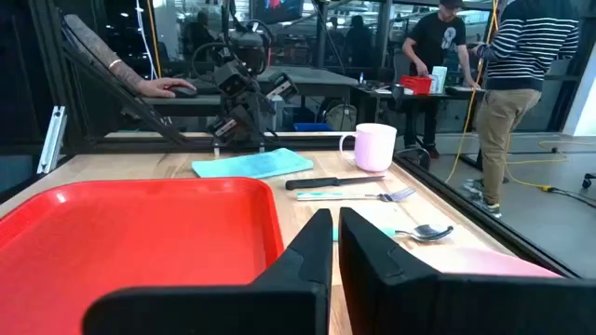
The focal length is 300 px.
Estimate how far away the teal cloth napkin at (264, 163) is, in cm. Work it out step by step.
True size ≈ 23.6 cm
Edge pixels: (197, 174), (305, 158)
Size in pixels = √((305 - 197)² + (174 - 158)²) = 109 px
Distance = focal length × true size / size in pixels = 300 × 23.6 / 109 = 65.0 cm
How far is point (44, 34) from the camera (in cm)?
56.0
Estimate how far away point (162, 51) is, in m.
2.980
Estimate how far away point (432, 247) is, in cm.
40.7
